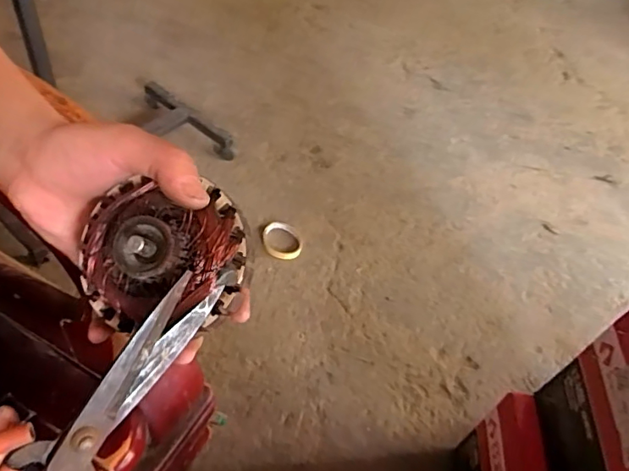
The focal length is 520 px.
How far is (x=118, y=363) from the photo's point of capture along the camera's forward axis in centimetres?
23.2

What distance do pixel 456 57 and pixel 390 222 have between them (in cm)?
74.2

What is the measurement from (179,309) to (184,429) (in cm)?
41.5

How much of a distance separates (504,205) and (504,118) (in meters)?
0.347

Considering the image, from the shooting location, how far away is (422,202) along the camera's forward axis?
1175 mm

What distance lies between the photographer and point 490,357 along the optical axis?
93.4 cm

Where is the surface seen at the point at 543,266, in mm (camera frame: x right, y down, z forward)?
(457, 64, 1097)

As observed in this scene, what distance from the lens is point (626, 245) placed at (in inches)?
45.50

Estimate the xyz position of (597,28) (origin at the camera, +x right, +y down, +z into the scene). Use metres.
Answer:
(0.958, -0.707, 1.899)

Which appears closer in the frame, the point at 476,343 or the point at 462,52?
the point at 476,343

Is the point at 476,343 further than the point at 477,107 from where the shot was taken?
No

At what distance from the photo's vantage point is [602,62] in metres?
1.704

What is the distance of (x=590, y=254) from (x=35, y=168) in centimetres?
112.2

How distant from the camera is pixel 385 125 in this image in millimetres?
1366

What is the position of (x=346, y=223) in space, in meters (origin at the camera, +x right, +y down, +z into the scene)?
(0.065, -0.024, 1.105)

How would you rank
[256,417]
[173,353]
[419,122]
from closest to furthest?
[173,353]
[256,417]
[419,122]

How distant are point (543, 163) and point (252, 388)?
93.0cm

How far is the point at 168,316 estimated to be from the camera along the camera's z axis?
0.243m

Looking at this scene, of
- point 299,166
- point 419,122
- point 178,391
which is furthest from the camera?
point 419,122

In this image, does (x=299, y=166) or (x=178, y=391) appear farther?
(x=299, y=166)

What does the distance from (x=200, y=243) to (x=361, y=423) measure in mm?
645

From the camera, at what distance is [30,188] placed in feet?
0.905

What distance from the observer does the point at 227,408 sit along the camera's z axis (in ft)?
2.615
